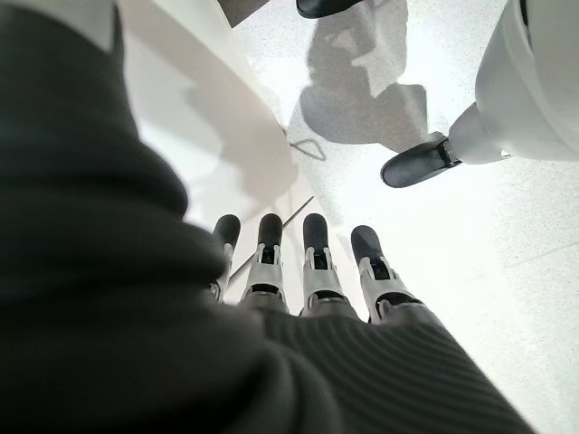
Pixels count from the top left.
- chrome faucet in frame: No.
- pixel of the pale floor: (507, 254)
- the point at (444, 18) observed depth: 454mm.
